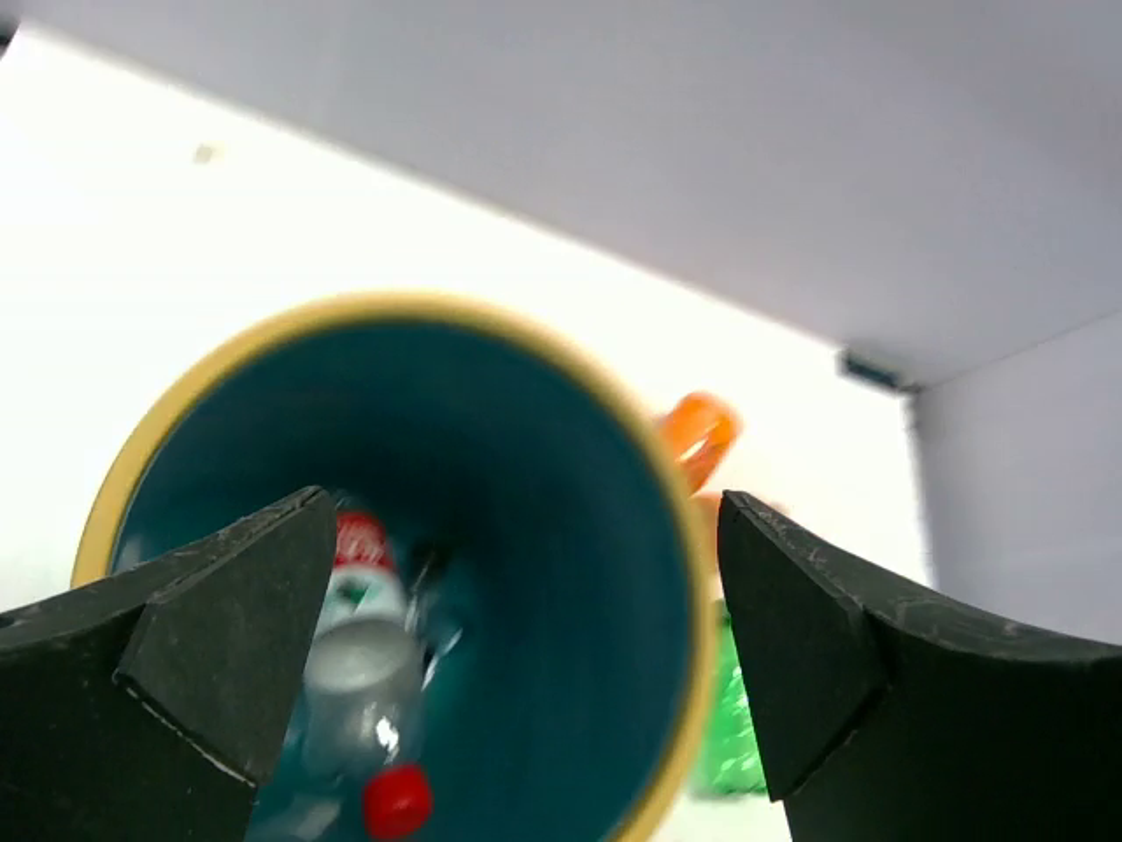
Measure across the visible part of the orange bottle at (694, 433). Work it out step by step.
True span ≈ 6.3 cm
Edge pixels: (671, 410), (719, 458)
Span in the image = √((719 − 671)² + (458 − 410)²) = 68 px
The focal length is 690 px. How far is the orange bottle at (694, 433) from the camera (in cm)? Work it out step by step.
Depth = focal length × true span ÷ span in the image = 690 × 6.3 ÷ 68 = 63.9 cm
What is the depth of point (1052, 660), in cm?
5.2
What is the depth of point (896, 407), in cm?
86.4
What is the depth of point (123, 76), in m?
0.559
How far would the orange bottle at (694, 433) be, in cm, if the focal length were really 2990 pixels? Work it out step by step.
Depth = focal length × true span ÷ span in the image = 2990 × 6.3 ÷ 68 = 277.0 cm
